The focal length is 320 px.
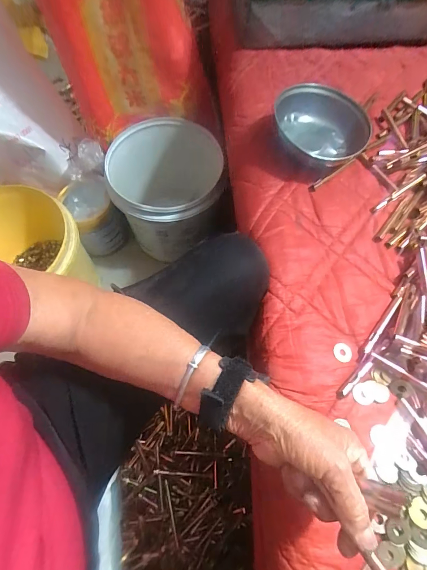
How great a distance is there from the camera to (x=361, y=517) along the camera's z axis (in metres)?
0.233

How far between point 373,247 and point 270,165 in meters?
0.184

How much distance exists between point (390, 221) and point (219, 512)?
551 millimetres

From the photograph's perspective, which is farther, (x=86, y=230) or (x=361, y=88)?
(x=86, y=230)

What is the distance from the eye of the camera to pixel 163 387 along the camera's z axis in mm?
296

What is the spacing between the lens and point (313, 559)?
0.296 m

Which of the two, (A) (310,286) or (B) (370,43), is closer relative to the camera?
(A) (310,286)

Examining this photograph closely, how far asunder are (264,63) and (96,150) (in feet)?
1.555

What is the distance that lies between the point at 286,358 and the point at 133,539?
50.5 centimetres

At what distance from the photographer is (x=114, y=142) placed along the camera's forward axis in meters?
0.785

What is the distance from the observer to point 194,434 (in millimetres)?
628

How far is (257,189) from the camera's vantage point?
467mm

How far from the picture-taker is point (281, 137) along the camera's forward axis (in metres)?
0.441

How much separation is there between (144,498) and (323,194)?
23.46 inches

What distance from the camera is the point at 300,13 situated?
49.7 cm

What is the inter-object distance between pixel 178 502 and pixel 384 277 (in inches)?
20.63

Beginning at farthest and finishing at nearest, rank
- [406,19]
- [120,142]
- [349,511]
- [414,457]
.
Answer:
[120,142] > [406,19] > [414,457] > [349,511]

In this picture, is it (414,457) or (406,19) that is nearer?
(414,457)

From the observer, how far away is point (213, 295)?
374 millimetres

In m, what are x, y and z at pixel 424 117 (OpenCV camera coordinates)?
(0.340, -0.269, 0.515)

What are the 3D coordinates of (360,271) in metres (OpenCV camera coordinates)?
(0.193, -0.018, 0.421)

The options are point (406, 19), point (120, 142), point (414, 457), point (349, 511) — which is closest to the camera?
point (349, 511)

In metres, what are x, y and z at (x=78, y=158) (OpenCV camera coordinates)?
(-0.361, -0.338, 0.851)
